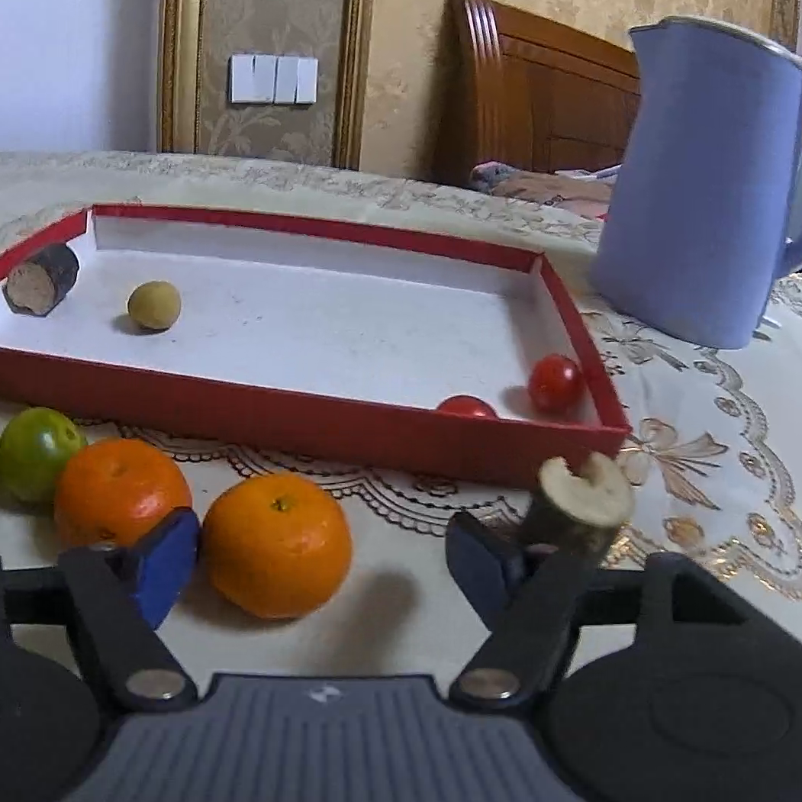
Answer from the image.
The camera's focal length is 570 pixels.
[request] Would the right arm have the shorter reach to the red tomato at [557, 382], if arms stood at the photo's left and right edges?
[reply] yes
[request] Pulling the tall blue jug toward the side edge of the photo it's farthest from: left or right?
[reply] left
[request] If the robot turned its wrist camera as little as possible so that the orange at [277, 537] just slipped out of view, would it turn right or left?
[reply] right
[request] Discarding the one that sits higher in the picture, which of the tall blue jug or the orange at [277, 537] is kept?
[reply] the orange
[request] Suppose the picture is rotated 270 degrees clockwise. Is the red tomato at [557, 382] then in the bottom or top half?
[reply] top
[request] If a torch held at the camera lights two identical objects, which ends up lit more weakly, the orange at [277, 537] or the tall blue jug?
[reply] the tall blue jug
